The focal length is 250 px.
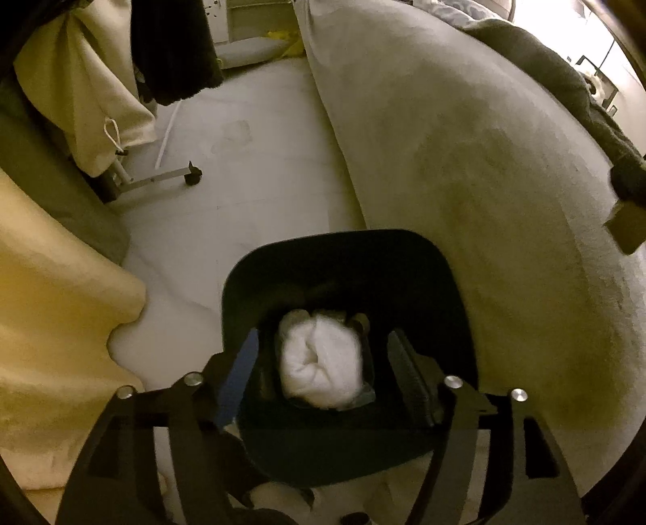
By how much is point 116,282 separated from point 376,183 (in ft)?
1.70

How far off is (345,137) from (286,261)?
388mm

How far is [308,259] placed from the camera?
25.9 centimetres

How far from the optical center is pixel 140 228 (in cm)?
51.7

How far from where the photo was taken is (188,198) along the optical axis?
0.56 m

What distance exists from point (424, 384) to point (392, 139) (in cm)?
33.7

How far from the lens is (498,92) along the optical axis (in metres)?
0.16

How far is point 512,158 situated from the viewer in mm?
148

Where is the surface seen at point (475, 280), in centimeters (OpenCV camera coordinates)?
(14.5, 1.2, 20.1)

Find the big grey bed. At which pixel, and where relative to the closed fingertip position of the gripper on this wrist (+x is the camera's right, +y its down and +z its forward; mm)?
(464, 154), offset (141, -145, 64)

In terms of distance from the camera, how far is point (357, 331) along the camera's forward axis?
43.9 centimetres

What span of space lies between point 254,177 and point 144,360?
0.52 m

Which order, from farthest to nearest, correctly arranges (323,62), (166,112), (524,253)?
(166,112) → (323,62) → (524,253)

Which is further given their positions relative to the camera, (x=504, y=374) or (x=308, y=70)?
(x=308, y=70)

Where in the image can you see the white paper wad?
(319, 364)

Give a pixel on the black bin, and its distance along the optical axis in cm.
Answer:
(347, 259), 27.7 cm

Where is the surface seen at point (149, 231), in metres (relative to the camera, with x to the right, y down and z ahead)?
(-0.434, -0.091, 0.518)

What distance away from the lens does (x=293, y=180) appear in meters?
0.60

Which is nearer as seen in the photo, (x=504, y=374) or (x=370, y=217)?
(x=504, y=374)

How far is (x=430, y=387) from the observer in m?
0.07
